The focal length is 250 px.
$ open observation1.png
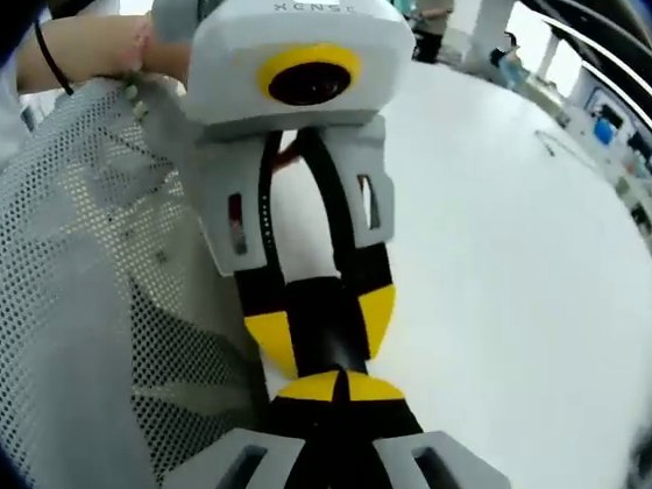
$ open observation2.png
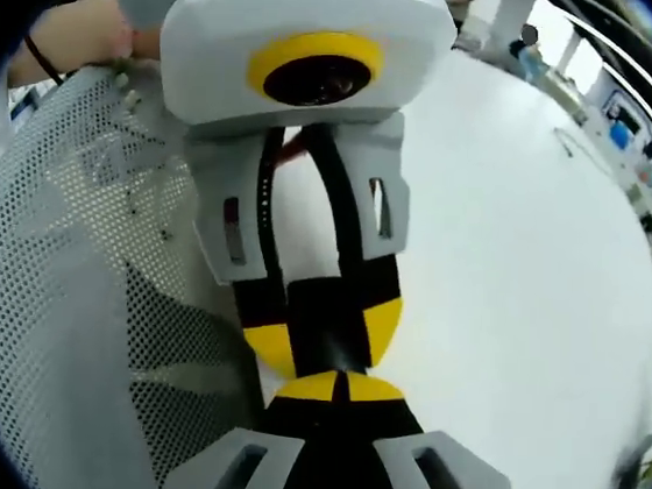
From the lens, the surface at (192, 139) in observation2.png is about 7.3 centimetres away.
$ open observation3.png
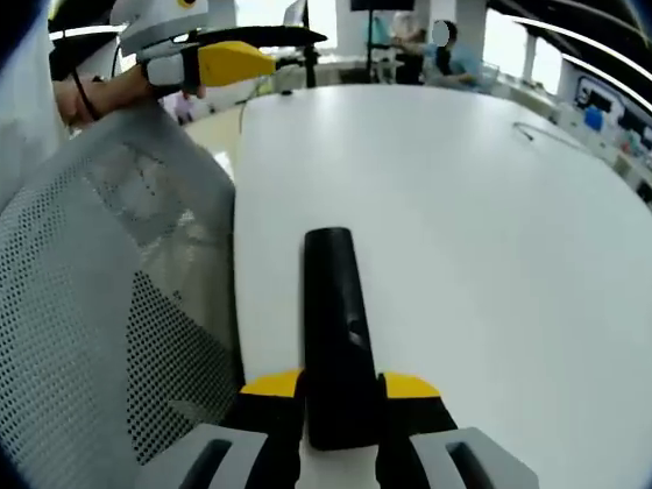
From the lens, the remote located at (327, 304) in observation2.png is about 13.3 centimetres away.
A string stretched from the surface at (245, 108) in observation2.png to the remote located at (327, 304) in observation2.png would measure 10.6 centimetres.
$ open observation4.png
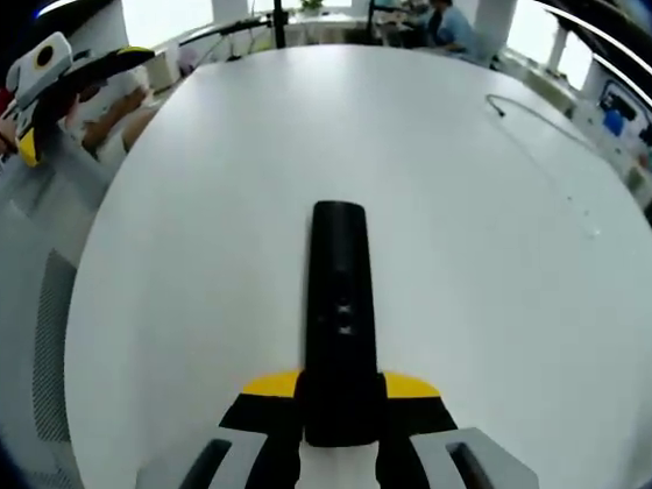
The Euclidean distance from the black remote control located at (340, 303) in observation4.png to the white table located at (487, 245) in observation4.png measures 13.5 centimetres.
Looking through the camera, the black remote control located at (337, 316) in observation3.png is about 12.7 centimetres away.
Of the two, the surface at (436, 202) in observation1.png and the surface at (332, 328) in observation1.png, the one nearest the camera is the surface at (332, 328) in observation1.png.
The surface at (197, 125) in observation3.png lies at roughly 331.1 centimetres from the camera.
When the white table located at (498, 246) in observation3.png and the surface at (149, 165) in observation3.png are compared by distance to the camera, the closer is the surface at (149, 165) in observation3.png.
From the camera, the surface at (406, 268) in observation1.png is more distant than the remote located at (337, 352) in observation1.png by 5.9 centimetres.
